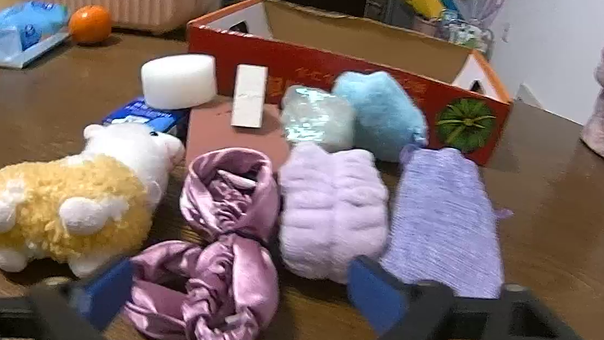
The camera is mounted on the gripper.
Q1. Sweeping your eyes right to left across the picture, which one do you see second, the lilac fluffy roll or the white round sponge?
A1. The white round sponge.

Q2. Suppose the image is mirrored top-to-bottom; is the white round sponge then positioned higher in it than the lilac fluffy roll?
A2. No.

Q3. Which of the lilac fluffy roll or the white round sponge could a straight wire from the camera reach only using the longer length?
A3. The white round sponge.

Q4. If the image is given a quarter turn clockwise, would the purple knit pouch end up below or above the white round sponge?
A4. Below.

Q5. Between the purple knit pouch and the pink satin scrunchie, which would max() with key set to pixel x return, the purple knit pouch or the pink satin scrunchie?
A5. The purple knit pouch.

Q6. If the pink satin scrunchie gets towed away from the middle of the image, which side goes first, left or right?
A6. Left.

